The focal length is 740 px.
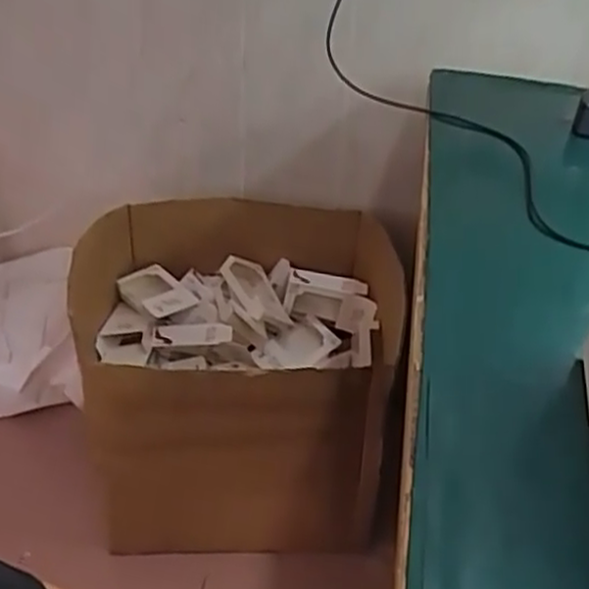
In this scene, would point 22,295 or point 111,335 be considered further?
point 22,295

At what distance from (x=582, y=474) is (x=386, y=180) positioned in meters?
0.941

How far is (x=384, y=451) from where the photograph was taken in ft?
3.948

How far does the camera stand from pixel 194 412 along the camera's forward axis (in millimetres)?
1111

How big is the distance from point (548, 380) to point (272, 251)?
854mm

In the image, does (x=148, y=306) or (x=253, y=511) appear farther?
(x=148, y=306)

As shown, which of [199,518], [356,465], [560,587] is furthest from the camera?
[199,518]

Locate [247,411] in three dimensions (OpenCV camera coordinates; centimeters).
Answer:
(-7.2, 17.8, 111.9)

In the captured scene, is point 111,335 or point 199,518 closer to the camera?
point 199,518

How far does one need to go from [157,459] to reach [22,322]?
579mm

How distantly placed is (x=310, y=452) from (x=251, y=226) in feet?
1.684

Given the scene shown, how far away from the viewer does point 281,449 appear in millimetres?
1137

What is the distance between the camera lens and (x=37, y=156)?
1.667 m

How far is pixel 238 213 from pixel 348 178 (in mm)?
227

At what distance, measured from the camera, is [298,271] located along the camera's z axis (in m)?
1.470

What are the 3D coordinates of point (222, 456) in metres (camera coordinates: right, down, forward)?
(-0.112, 0.254, 1.154)

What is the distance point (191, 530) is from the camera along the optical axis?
4.235 feet

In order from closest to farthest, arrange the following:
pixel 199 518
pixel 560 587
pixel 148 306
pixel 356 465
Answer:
pixel 560 587, pixel 356 465, pixel 199 518, pixel 148 306

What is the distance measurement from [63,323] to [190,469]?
0.505 metres

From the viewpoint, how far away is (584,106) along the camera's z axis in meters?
1.096

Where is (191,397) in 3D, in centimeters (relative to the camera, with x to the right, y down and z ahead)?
(-15.3, 15.3, 109.8)

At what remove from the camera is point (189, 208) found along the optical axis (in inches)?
58.33

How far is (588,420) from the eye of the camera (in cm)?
61.5
